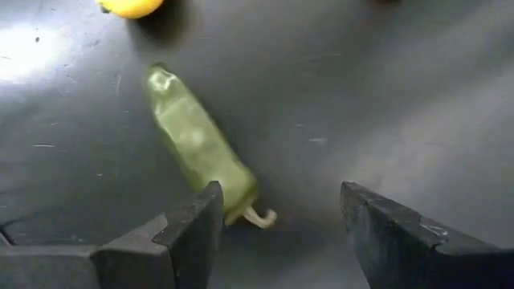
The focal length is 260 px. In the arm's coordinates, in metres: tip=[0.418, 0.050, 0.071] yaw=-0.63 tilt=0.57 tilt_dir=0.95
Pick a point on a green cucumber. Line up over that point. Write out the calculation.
Green cucumber: at (199, 148)
Spot straight below the gripper: (275, 197)
Offset right in the image ≈ -0.046 m
Offset up in the image ≈ 0.027 m
Image right, in the arm's axes = (cos(yaw), sin(yaw)) = (cos(-0.63), sin(-0.63)) = (0.808, -0.589)
Image up, in the arm's axes = (-sin(yaw), cos(yaw)) = (0.589, 0.808)
Move = offset right × image right + offset up × image up = -0.046 × (0.808, -0.589) + 0.027 × (0.589, 0.808) = (-0.021, 0.049) m
Goal = tip + move = (0.418, 0.050) + (-0.021, 0.049) = (0.397, 0.099) m
Length of the move = √((-0.021)² + 0.049²) = 0.053 m
Lined up to begin with (within 0.02 m)? 0.053 ≥ 0.02, so no
